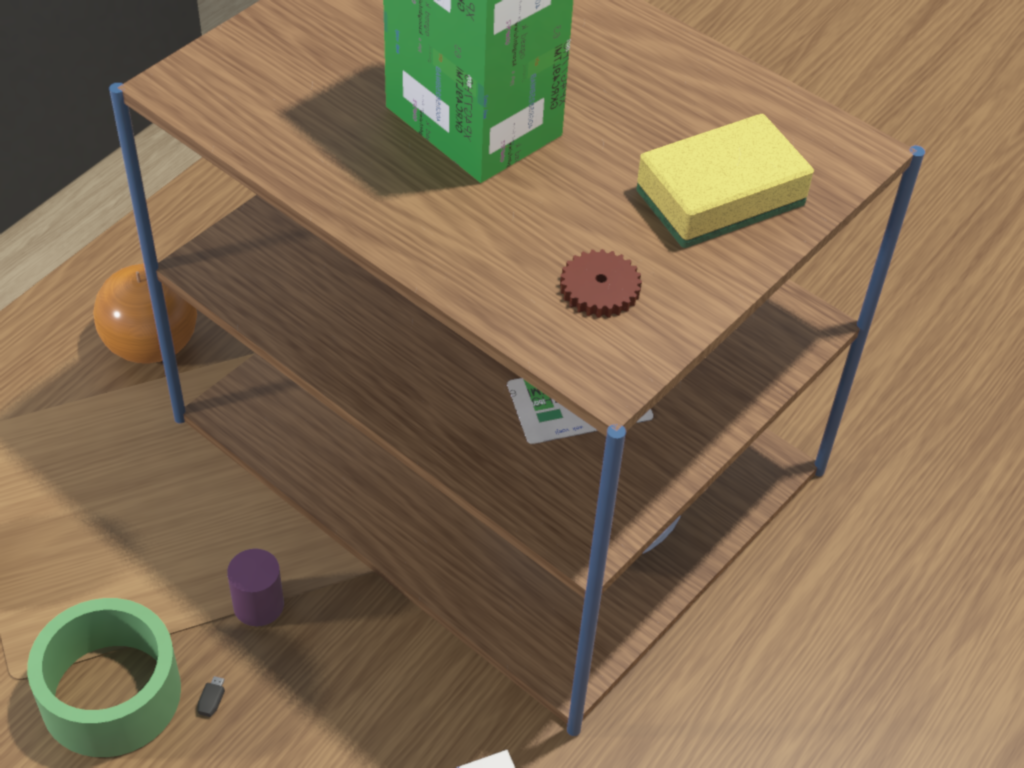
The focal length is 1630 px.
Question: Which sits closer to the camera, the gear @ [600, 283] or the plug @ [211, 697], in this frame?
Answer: I'd say the gear.

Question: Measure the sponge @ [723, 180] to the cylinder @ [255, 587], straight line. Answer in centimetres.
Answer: Roughly 43.6 centimeters.

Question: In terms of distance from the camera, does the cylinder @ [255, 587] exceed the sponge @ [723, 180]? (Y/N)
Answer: Y.

